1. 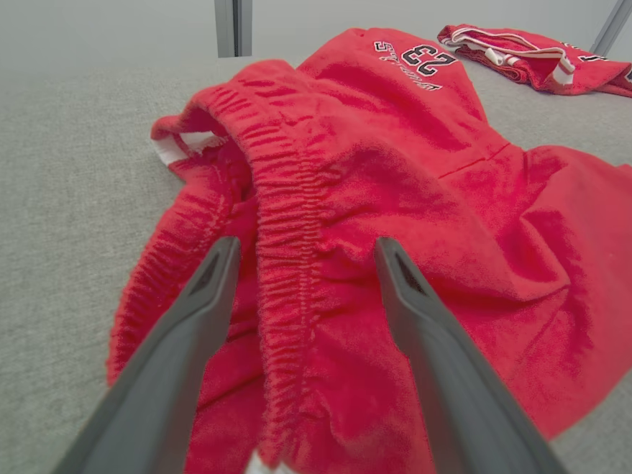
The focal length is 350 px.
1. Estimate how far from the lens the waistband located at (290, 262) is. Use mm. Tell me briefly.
It's 114 millimetres away.
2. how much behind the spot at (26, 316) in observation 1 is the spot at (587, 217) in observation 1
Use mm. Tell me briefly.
Roughly 47 millimetres farther from the camera.
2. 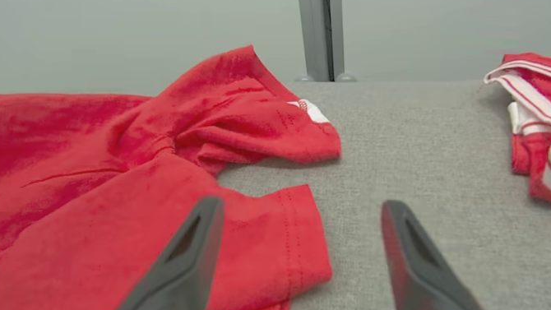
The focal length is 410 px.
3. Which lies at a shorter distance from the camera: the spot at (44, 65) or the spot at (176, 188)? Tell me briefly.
The spot at (176, 188) is the nearer one.
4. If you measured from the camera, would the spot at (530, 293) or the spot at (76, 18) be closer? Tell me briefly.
Closer: the spot at (530, 293)
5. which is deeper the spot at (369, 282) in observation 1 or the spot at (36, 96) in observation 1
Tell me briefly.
That's the spot at (36, 96) in observation 1.
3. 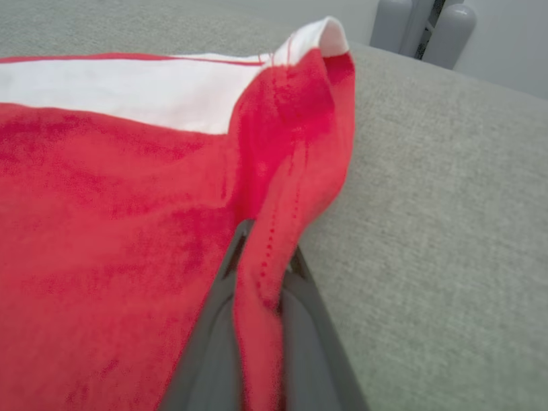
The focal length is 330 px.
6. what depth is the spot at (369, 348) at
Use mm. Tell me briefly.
Depth: 111 millimetres.
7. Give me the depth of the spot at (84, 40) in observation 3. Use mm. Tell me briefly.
About 210 millimetres.
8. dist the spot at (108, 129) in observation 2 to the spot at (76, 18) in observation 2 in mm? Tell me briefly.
roughly 617 millimetres
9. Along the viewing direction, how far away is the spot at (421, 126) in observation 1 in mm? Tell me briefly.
It's 230 millimetres away.
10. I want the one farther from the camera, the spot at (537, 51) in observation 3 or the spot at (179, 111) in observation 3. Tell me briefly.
The more distant is the spot at (537, 51) in observation 3.
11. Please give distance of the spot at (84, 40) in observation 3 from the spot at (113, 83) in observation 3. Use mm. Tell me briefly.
approx 62 millimetres
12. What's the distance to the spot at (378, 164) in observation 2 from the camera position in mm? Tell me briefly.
Maybe 252 millimetres.
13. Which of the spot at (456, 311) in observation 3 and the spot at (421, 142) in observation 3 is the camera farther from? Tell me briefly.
The spot at (421, 142) in observation 3 is further.
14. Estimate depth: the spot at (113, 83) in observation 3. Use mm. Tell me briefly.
The spot at (113, 83) in observation 3 sits about 178 millimetres away.
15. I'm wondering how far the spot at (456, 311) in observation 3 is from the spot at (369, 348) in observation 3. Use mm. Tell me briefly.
I'd say 37 millimetres.
